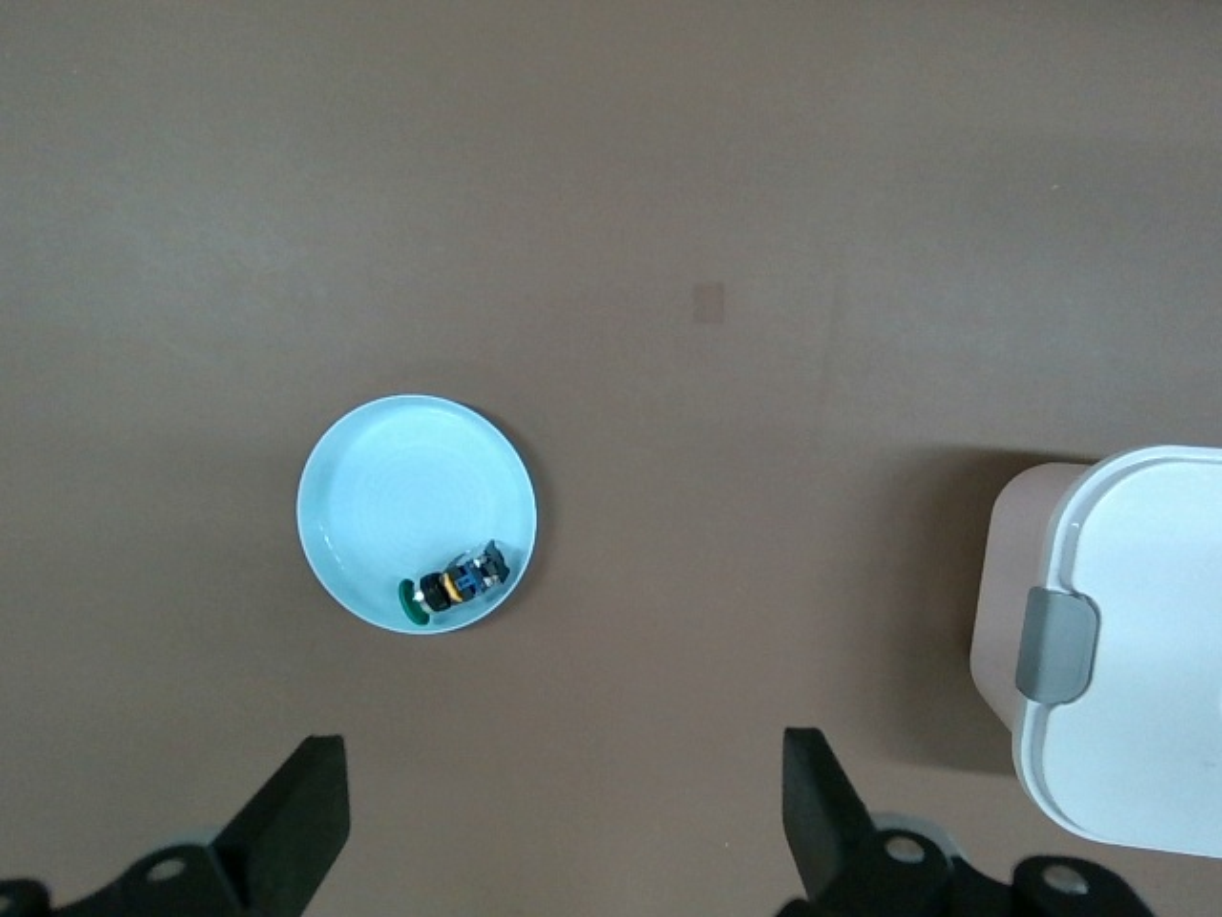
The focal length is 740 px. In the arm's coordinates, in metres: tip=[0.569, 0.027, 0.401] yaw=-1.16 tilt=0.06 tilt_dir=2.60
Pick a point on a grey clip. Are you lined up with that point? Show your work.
Grey clip: at (1062, 621)
Where the gripper would land: (629, 482)
Error right in the picture ≈ 0.248 m
Error up in the picture ≈ -0.061 m
Picture right, in the arm's axes = (cos(yaw), sin(yaw)) = (cos(-1.16), sin(-1.16)) = (0.399, -0.917)
Picture up, in the arm's axes = (-sin(yaw), cos(yaw)) = (0.917, 0.399)
Move = error right × picture right + error up × picture up = 0.248 × (0.399, -0.917) + (-0.061) × (0.917, 0.399) = (0.043, -0.252) m
New position = tip + move = (0.569, 0.027) + (0.043, -0.252) = (0.612, -0.225) m
Distance to move = √(0.043² + (-0.252)²) = 0.256 m
Lined up (within 0.02 m)? 0.256 ≥ 0.02, so no
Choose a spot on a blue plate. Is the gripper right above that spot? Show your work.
Blue plate: at (413, 482)
Where the gripper would land: (629, 482)
Error right in the picture ≈ -0.168 m
Error up in the picture ≈ 0.003 m
Picture right, in the arm's axes = (cos(yaw), sin(yaw)) = (cos(-1.16), sin(-1.16)) = (0.399, -0.917)
Picture up, in the arm's axes = (-sin(yaw), cos(yaw)) = (0.917, 0.399)
Move = error right × picture right + error up × picture up = -0.168 × (0.399, -0.917) + 0.003 × (0.917, 0.399) = (-0.064, 0.155) m
New position = tip + move = (0.569, 0.027) + (-0.064, 0.155) = (0.505, 0.182) m
Distance to move = √((-0.064)² + 0.155²) = 0.168 m
Lined up (within 0.02 m)? 0.168 ≥ 0.02, so no
